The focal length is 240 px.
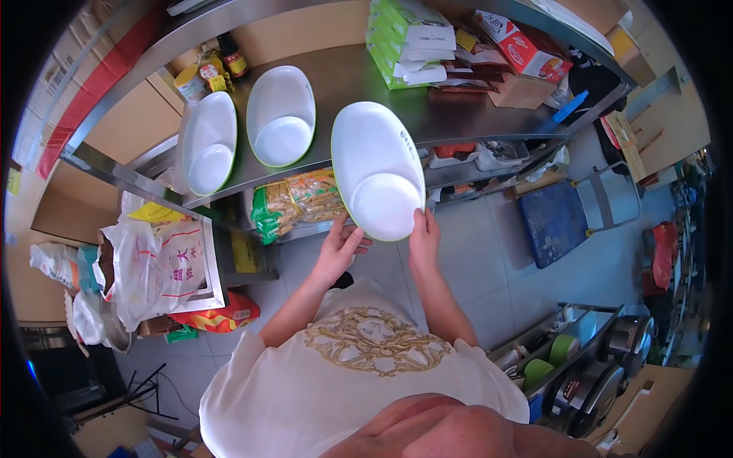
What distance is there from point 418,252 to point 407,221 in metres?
0.07

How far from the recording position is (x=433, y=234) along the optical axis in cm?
45.6

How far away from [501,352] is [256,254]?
1.85 m

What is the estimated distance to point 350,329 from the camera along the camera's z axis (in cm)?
32.2

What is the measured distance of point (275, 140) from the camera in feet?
1.74

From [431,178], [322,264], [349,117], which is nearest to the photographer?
[322,264]

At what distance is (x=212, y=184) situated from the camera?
0.51m

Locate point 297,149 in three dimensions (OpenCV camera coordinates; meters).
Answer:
(-0.164, -0.199, 0.531)

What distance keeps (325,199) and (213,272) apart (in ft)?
1.67

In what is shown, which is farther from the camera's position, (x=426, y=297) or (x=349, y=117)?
(x=349, y=117)

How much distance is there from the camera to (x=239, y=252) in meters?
1.19

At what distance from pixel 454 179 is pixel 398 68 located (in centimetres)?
78.7

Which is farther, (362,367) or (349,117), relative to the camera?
(349,117)

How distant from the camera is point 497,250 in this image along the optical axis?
1629 millimetres

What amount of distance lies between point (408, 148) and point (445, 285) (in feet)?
1.07

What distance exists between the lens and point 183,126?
0.55 metres

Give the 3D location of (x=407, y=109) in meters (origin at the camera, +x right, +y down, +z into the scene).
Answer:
(0.124, -0.352, 0.613)

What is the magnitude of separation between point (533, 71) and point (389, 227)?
2.177ft

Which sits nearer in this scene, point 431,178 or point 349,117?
point 349,117

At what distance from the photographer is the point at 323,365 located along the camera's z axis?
0.24 m

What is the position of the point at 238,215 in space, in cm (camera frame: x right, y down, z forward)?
(-61.2, -7.5, 101.9)

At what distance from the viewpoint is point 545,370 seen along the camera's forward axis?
2.695 ft

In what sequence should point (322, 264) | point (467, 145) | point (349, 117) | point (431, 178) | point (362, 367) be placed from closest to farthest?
point (362, 367)
point (322, 264)
point (349, 117)
point (467, 145)
point (431, 178)
